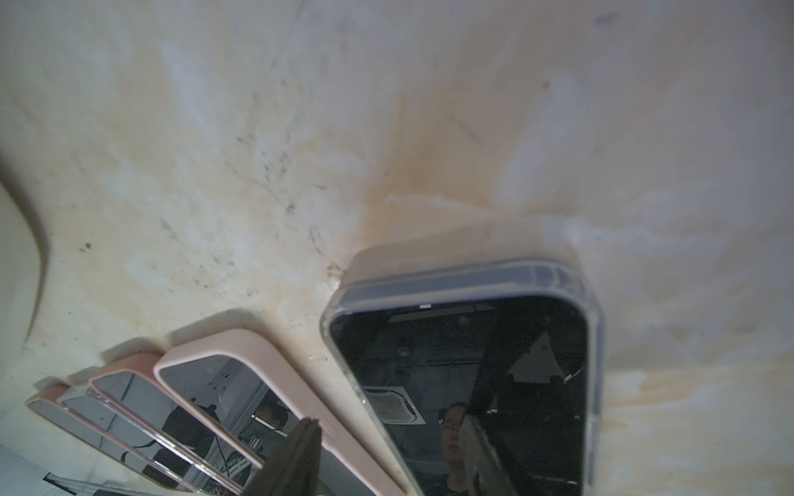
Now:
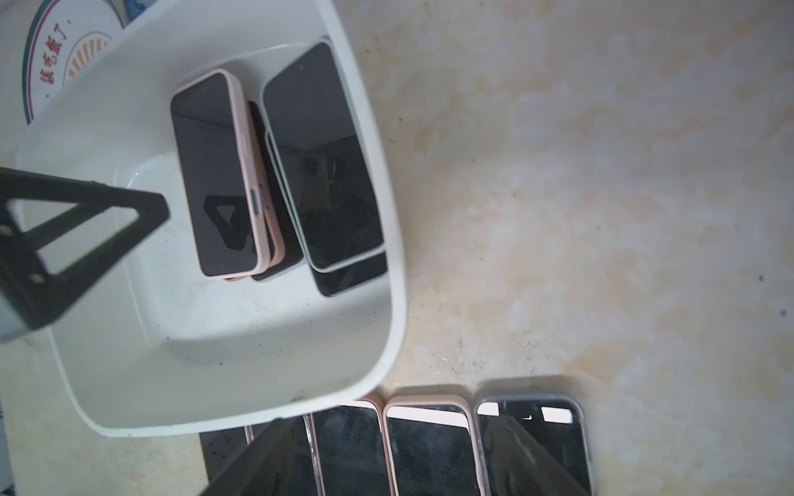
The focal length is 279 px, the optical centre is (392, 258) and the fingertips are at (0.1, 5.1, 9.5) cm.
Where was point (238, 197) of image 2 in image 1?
out of view
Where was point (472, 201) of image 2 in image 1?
out of view
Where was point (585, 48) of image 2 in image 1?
out of view
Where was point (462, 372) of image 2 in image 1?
[213, 283]
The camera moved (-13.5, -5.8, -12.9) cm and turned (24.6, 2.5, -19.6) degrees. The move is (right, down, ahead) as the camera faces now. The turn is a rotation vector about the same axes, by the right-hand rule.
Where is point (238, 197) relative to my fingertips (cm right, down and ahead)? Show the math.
Same point in image 1: out of view, so can't triangulate
Estimated depth ≈ 23.0 cm
Right of the camera ≈ -12.7 cm
Down from the camera ≈ -4.8 cm
Offset = (right, down, depth) - fingertips = (-12.7, -4.8, 23.0) - (0.1, 5.1, 9.5) = (-12.8, -9.9, 13.5) cm
Between the fingers? no
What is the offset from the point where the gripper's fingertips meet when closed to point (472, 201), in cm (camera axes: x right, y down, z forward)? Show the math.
Same point in image 1: out of view, so can't triangulate
Estimated depth ≈ 21.0 cm
Right of the camera ≈ 6.1 cm
Down from the camera ≈ -4.0 cm
Offset = (right, down, depth) - fingertips = (6.1, -4.0, 21.0) - (0.1, 5.1, 9.5) = (6.0, -9.1, 11.5) cm
Between the fingers? no
